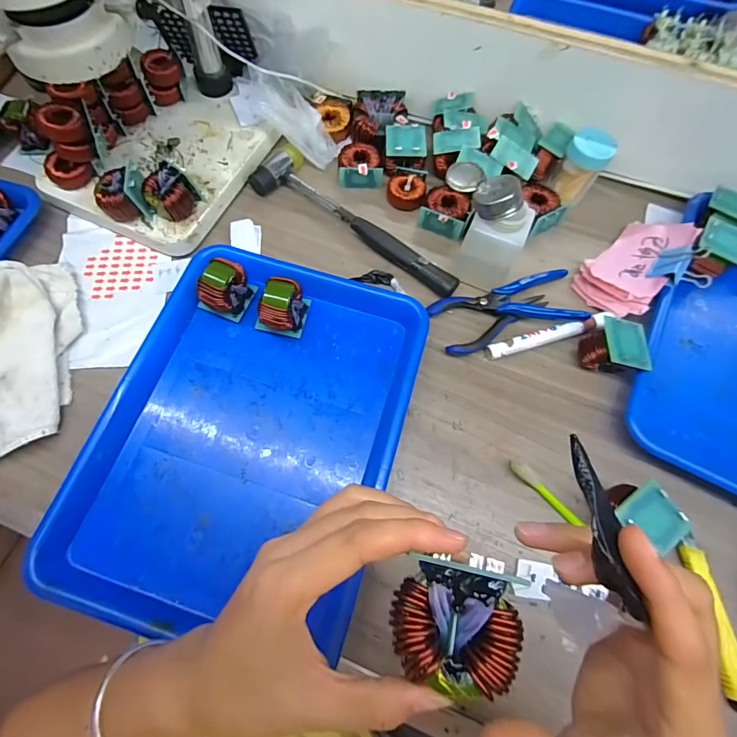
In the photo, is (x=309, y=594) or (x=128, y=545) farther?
(x=128, y=545)

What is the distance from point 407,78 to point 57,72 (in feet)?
1.208

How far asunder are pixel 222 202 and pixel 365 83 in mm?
238

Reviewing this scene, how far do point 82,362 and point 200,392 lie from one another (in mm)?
122

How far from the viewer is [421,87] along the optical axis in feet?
1.644

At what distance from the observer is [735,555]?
38.1 centimetres

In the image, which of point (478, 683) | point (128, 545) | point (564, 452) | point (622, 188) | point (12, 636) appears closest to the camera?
point (478, 683)

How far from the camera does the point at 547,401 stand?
16.26 inches

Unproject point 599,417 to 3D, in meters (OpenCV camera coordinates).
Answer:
(0.217, 0.045, 0.411)

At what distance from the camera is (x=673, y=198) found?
0.504 metres

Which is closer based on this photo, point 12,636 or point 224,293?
point 224,293

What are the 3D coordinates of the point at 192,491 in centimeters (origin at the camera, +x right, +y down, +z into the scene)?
(-15.3, 10.5, 35.9)

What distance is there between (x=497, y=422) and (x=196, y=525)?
28.0 centimetres

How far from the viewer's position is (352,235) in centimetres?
46.4

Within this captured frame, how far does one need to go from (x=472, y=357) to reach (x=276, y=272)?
0.714ft

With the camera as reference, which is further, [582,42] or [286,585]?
[582,42]

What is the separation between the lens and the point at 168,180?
15.86 inches

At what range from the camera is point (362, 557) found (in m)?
0.163

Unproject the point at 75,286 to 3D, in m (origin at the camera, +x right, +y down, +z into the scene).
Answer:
(-0.306, -0.087, 0.416)

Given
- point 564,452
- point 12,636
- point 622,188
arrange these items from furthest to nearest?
point 12,636, point 622,188, point 564,452

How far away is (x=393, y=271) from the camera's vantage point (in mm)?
455

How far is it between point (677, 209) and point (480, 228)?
0.278 metres

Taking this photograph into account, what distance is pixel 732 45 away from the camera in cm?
56.3
